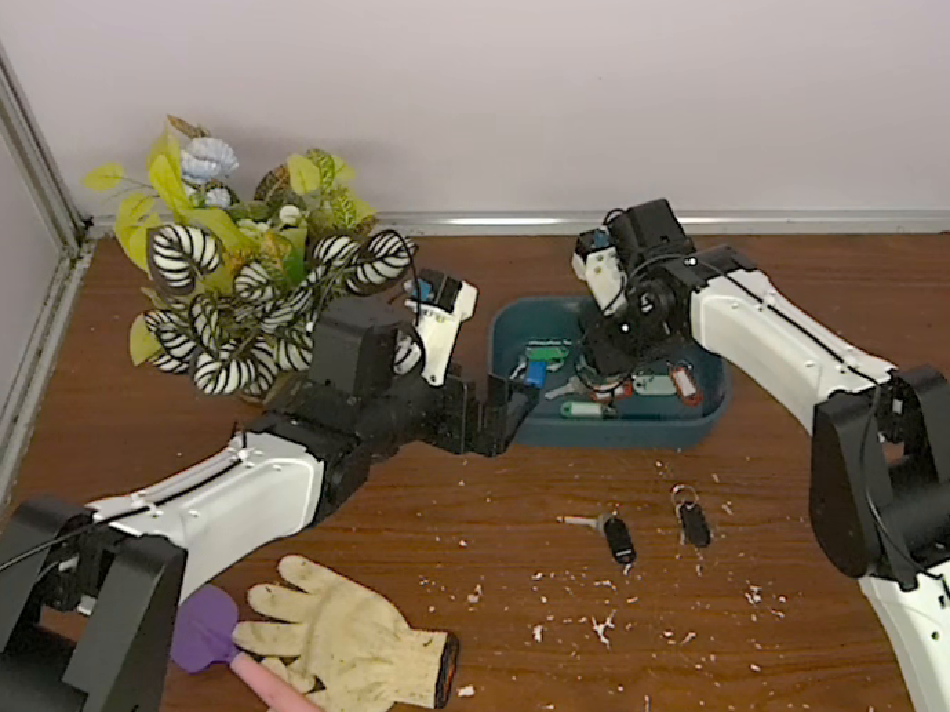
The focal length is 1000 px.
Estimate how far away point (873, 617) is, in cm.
70.4
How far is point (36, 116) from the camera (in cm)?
115.8
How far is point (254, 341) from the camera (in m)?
0.885
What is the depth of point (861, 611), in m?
0.704
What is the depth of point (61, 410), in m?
1.109
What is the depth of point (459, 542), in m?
0.972
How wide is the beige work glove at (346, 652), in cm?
10.0
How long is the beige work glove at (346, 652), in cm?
20.5
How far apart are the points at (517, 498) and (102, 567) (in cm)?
53.5
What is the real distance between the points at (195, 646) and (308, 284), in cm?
34.1
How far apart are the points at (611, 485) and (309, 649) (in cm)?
33.3
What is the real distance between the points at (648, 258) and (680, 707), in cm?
39.3
